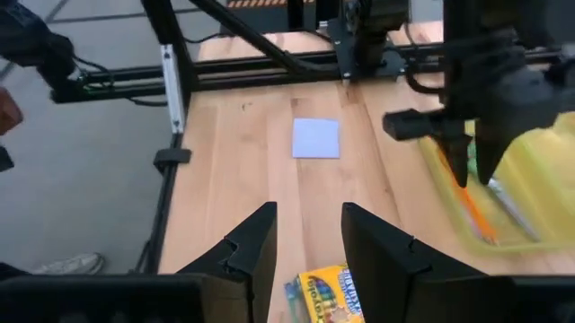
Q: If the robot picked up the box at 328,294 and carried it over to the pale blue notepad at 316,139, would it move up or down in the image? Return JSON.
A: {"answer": "up"}
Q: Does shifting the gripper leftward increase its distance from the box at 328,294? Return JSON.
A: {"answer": true}
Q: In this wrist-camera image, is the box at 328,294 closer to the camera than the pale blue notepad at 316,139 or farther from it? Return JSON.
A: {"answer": "closer"}
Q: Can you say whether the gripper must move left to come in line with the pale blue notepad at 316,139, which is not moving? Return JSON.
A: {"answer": false}
